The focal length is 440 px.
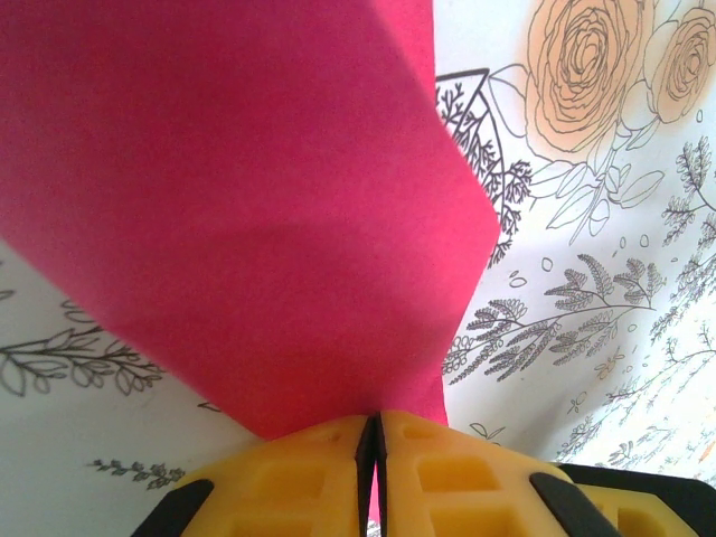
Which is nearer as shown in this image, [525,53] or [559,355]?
[525,53]

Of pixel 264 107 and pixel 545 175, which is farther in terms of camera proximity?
pixel 545 175

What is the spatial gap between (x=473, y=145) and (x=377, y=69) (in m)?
0.03

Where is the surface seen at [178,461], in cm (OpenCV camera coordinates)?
(-3.0, 3.1, 7.1)

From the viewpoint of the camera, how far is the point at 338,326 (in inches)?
3.01

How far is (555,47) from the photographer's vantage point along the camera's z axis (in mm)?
81

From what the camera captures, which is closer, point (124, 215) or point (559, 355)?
point (124, 215)

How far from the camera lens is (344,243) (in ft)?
0.23

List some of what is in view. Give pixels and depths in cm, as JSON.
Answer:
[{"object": "flowered desk", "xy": [593, 280], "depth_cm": 12.4}]

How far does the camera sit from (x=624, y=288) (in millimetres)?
137

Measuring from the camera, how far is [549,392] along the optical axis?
136mm

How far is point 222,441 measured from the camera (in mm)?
74

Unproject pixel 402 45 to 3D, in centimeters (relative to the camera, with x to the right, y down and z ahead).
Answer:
(0.6, -3.3, 6.3)

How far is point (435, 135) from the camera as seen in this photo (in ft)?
0.24

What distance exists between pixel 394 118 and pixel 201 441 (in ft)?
0.20

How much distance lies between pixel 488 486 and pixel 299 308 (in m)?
0.04

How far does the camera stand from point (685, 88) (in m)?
0.11

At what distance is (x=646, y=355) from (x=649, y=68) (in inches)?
4.59
